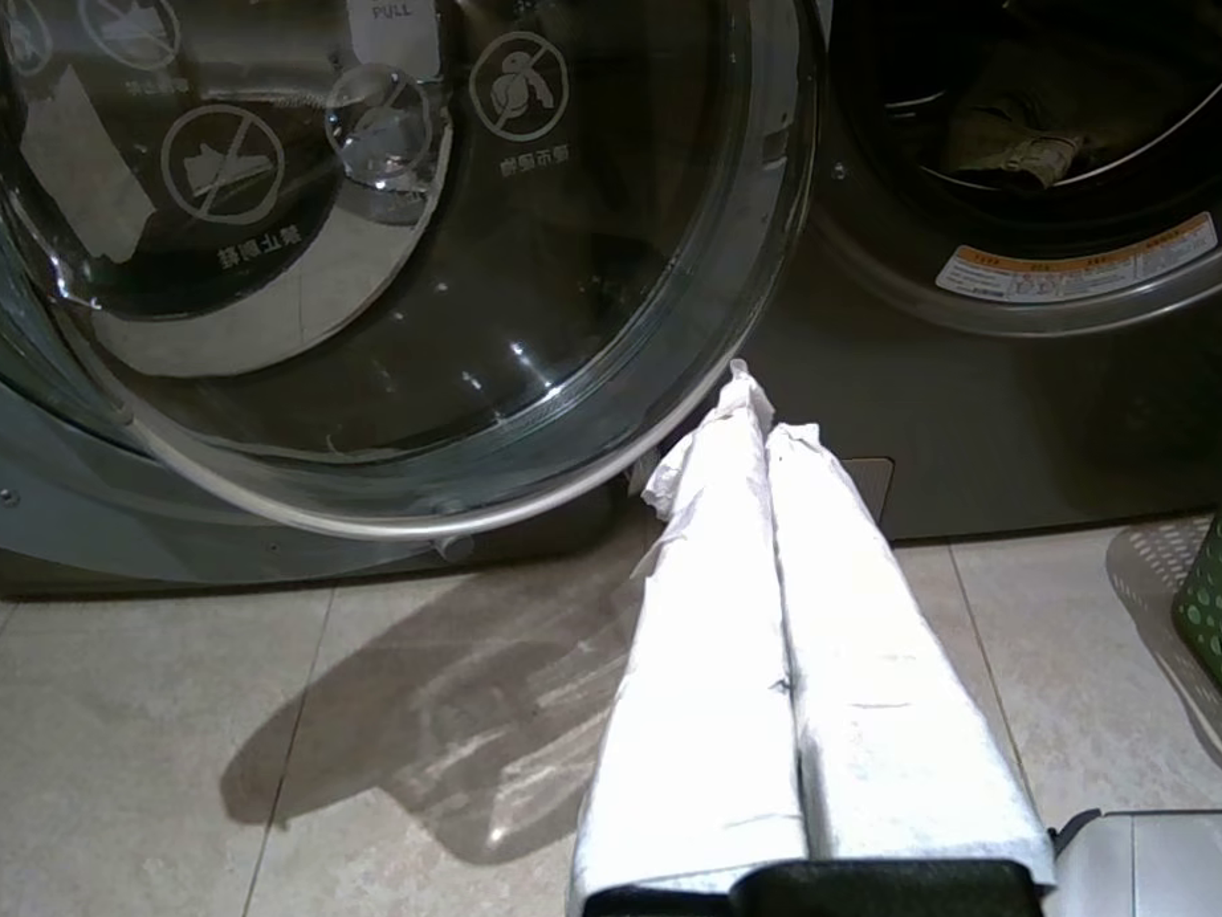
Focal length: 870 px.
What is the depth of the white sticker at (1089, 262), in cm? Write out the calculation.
Real size ≈ 23.4 cm
Edges: (936, 284), (1215, 245)
Size in pixels = √((1215 − 936)² + (284 − 245)²) = 282 px
Distance from the camera = focal length × real size ÷ size in pixels = 870 × 23.4 ÷ 282 = 72.2 cm
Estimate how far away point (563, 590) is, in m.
0.938
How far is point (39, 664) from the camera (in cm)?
88.4
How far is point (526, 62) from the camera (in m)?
0.579
